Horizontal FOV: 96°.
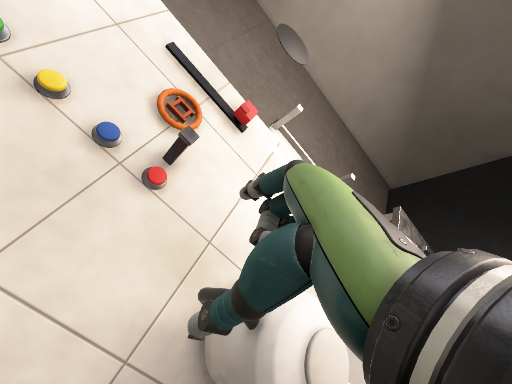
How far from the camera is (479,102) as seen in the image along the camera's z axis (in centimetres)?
243.3

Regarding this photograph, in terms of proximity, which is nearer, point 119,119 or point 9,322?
point 9,322

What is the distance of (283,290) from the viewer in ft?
0.328

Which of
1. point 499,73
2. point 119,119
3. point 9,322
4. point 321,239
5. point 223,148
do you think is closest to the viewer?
point 321,239

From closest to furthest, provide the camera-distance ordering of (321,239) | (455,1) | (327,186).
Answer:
(321,239), (327,186), (455,1)

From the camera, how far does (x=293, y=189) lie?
12.0 centimetres

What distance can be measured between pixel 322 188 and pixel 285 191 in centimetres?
2.4

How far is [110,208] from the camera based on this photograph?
43.0cm

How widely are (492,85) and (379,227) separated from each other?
337.8cm

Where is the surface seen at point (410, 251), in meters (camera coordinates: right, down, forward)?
(0.053, 0.021, 0.080)

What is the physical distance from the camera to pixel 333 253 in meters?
0.082

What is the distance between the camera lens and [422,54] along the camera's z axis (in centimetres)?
237.8

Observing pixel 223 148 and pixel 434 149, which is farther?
pixel 434 149

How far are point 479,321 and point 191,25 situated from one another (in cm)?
243.7

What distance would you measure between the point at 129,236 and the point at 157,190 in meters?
0.108

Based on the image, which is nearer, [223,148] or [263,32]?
[223,148]

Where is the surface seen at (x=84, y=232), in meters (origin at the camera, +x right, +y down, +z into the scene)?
(-0.294, 0.069, 0.396)

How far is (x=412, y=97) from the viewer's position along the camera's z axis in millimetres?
2666

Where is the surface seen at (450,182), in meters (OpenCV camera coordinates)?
(2.387, -0.117, 2.833)

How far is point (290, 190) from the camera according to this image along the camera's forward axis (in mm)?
122

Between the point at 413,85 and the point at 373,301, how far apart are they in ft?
10.802

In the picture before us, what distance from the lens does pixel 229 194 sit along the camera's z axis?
604 mm

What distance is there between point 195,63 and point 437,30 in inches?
107.66
